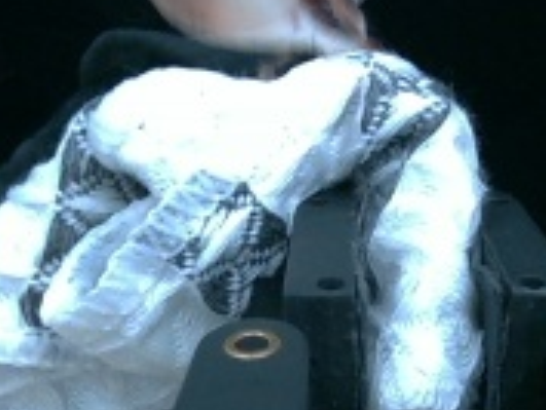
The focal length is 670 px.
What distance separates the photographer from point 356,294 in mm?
77

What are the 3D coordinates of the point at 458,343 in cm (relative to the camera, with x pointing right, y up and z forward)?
(2.4, -1.8, 8.4)

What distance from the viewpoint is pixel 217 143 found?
0.300 feet

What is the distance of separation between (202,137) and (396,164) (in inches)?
1.05

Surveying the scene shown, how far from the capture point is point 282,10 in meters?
0.09

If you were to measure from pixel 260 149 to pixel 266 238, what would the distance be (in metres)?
0.01

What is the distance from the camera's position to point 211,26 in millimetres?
89

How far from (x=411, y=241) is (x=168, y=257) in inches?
1.24

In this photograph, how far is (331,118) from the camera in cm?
9.0

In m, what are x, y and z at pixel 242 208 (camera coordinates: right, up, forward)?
(-0.004, -0.001, 0.089)

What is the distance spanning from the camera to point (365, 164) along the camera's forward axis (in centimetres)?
9.4

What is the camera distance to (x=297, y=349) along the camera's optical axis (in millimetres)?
69

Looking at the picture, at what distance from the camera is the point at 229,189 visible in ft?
0.29

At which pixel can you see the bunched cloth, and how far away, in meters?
(211, 198), 0.089 meters
